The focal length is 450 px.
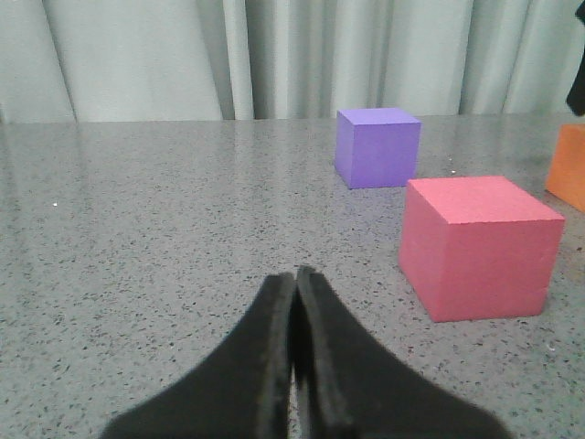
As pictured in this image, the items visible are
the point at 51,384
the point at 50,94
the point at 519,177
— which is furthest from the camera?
the point at 50,94

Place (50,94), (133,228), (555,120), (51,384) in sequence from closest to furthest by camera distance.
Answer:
(51,384) → (133,228) → (50,94) → (555,120)

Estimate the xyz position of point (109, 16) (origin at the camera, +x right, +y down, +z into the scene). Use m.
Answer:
(-0.234, -0.233, 0.575)

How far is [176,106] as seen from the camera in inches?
24.70

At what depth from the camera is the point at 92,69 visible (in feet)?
1.96

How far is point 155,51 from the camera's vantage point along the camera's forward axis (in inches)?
23.46

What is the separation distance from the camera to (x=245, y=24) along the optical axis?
60.7 centimetres

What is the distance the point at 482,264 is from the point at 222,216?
7.83 inches

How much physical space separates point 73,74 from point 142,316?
473 millimetres

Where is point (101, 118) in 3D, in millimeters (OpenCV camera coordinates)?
(-266, -112, 624)

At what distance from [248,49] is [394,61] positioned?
21.6 centimetres

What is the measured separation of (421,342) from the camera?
22.4cm

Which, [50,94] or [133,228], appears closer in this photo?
[133,228]

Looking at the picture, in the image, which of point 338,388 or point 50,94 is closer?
point 338,388

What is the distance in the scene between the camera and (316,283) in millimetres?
111

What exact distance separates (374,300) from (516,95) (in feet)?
1.80

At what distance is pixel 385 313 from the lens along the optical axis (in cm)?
24.5

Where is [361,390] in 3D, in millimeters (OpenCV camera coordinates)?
(10, 28, 65)

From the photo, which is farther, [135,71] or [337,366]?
[135,71]

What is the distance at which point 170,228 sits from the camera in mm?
337

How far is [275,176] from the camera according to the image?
0.44 meters

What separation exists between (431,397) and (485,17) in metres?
0.69

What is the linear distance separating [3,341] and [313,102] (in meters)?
0.54
